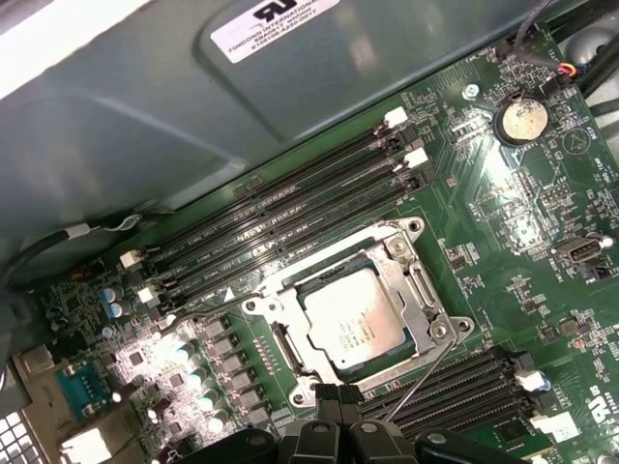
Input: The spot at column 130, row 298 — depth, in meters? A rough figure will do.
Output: That's 0.21 m.
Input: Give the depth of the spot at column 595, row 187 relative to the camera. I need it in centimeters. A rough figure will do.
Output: About 18 cm from the camera.
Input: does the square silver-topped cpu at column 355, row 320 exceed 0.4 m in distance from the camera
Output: No.
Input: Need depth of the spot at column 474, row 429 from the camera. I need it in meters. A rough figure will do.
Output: The camera is 0.19 m from the spot at column 474, row 429.
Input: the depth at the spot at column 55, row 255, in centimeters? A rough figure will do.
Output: Looks like 18 cm.
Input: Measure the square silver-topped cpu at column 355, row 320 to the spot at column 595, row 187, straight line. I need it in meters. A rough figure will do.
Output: Around 0.13 m.
